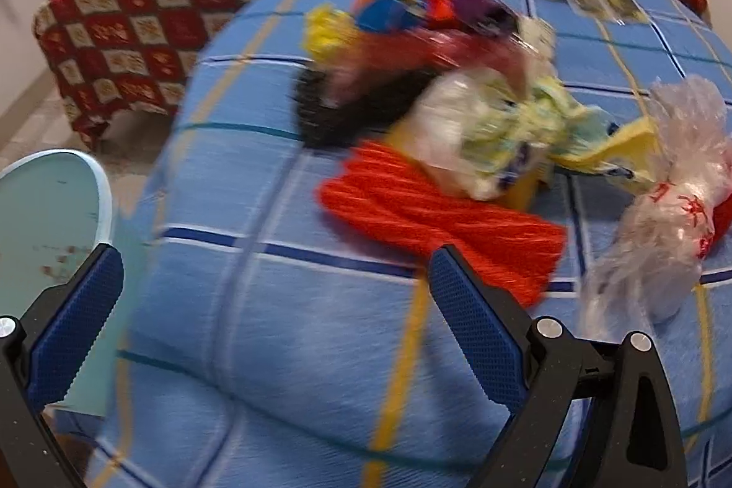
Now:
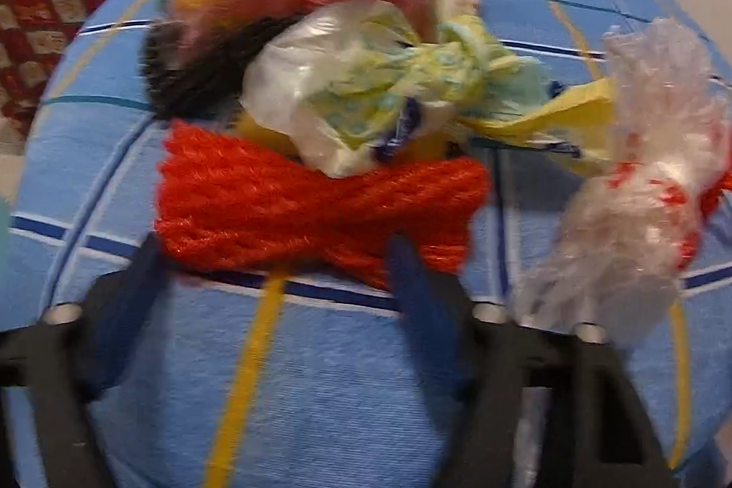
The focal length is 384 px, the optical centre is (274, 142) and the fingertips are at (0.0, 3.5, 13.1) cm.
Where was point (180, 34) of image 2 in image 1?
[333, 78]
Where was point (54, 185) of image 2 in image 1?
[217, 201]
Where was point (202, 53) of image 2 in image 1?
[355, 96]
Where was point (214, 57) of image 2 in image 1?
[361, 99]
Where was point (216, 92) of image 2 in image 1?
[351, 125]
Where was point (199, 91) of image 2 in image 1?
[343, 125]
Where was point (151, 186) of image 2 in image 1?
[319, 204]
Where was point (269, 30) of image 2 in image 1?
[405, 81]
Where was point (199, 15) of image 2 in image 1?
[356, 64]
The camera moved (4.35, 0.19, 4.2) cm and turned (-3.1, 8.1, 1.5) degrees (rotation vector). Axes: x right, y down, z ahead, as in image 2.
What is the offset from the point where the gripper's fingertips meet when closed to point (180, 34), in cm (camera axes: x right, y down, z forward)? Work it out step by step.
In image 1: (333, 78)
Lens distortion: small
Corrected for the turn = (333, 78) rotated by (3.1, -8.1, -1.5) degrees = (277, 56)
Disparity in x = 277 - 180 = 97 px
Pixels from centre = 277 - 274 = 3 px
Depth = (focal length * move right - pixels from centre * move ahead) / disparity = (384 * 4.35 - 3 * 4.2) / 97 = (1670.4 - 12.6) / 97 = 1657.8 / 97 = 17.1 cm
Right of the camera: about -4.4 cm
Down from the camera: about -5.0 cm
From the fingertips = (right, down, depth) - fingertips = (-4.4, -5.0, 17.1) - (0.0, 3.5, 13.1) = (-4.4, -8.5, 4.0) cm
Between the fingers? no
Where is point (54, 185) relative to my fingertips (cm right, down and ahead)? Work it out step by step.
In image 1: (217, 201)
Lens distortion: too large to triangulate
Depth by eye: about 15.5 cm
Right of the camera: about -10.1 cm
Down from the camera: about 2.0 cm
From the fingertips = (right, down, depth) - fingertips = (-10.1, 2.0, 15.5) - (0.0, 3.5, 13.1) = (-10.1, -1.5, 2.4) cm
Between the fingers? no
